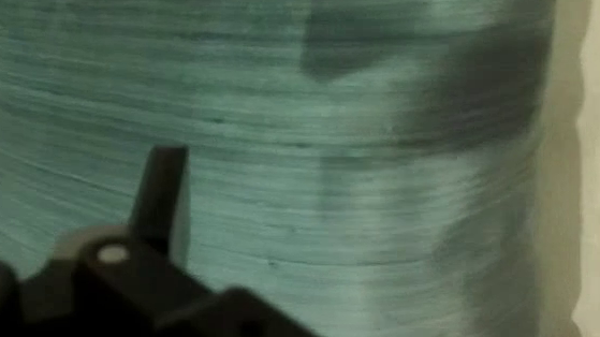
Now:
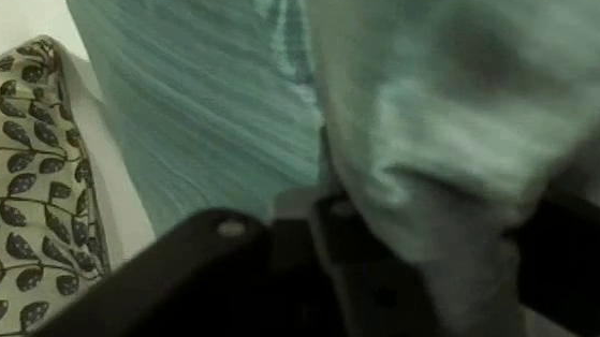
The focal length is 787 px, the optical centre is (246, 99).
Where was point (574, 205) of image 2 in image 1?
moved
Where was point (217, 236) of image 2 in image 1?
on the gripper
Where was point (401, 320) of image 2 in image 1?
on the gripper
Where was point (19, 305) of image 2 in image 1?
out of view
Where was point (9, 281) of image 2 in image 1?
out of view
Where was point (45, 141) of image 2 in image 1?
out of view
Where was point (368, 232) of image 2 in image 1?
on the gripper
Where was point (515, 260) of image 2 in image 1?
on the gripper
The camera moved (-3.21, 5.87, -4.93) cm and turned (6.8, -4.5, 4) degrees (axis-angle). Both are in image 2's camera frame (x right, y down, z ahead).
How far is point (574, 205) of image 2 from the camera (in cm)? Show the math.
Same point in image 1: it moved, so can't triangulate
Depth ≈ 12.6 cm
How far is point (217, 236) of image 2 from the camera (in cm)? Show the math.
Same point in image 1: it moves with the camera, so can't triangulate
Depth ≈ 11.8 cm
